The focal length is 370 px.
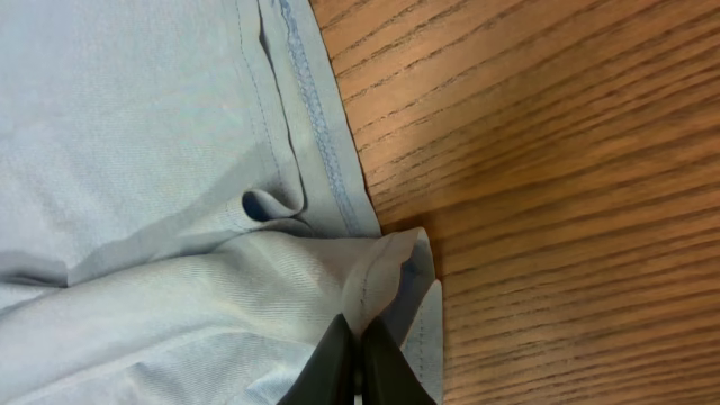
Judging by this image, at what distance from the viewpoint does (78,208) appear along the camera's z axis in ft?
0.615

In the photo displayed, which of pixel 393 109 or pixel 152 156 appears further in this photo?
pixel 152 156

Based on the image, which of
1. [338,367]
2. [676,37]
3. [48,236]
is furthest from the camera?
[48,236]

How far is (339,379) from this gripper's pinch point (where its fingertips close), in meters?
0.034

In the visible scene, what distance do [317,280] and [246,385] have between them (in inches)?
3.13

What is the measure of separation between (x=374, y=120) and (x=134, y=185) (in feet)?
0.400

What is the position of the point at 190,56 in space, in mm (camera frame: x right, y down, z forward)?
(-71, -62, 155)

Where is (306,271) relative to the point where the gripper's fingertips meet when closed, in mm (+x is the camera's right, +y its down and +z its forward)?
(-21, -6, 57)

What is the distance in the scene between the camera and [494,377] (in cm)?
15.9

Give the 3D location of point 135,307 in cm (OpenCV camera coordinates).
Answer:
(-11.1, 5.3, 18.1)

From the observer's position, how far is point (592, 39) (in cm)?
12.5

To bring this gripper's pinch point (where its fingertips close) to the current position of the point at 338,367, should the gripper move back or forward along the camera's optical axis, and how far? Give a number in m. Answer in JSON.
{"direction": "back", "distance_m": 0.030}

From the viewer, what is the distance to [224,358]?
0.602 feet

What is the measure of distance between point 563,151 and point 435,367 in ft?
0.341

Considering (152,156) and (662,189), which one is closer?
(662,189)

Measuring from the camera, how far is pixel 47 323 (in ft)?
0.650

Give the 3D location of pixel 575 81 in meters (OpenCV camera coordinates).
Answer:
(0.078, -0.042, 0.129)

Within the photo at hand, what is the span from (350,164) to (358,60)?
4.1 cm

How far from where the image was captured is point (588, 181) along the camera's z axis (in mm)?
134

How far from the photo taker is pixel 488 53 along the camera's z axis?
13.3 cm

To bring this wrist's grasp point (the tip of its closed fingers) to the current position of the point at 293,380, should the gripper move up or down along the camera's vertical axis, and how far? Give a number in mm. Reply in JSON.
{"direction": "down", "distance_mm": 53}

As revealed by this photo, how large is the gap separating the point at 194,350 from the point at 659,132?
0.224m

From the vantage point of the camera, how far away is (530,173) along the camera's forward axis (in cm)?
13.8

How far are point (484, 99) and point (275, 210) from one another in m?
0.097

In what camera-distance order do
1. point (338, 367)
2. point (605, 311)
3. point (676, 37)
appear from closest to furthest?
point (338, 367) < point (676, 37) < point (605, 311)

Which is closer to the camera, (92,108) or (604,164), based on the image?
(604,164)

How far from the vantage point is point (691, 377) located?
0.141 metres
